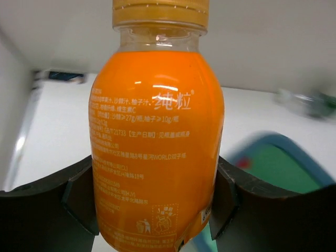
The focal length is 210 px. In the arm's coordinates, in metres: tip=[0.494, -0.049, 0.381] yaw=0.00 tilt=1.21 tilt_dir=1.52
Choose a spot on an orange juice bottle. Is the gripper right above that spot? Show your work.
Orange juice bottle: pixel (156, 131)
Where the gripper would land: (156, 151)
Error right in the picture ≈ -0.006 m
Error up in the picture ≈ -0.010 m (as if seen from straight overhead; perspective puts the point's pixel above the landing spot)
Picture right, in the arm's axes = (cos(yaw), sin(yaw)) = (cos(0.00), sin(0.00)) = (1.000, 0.000)
Picture up, in the arm's axes = (-sin(yaw), cos(yaw)) = (0.000, 1.000)
Move = error right × picture right + error up × picture up = -0.006 × (1.000, 0.000) + (-0.010) × (0.000, 1.000) = (-0.006, -0.010) m
Target = tip + move = (0.494, -0.049) + (-0.006, -0.010) = (0.488, -0.059) m
Length of the move = √((-0.006)² + (-0.010)²) = 0.012 m
Lined up (within 0.02 m)? 0.012 < 0.02, so yes
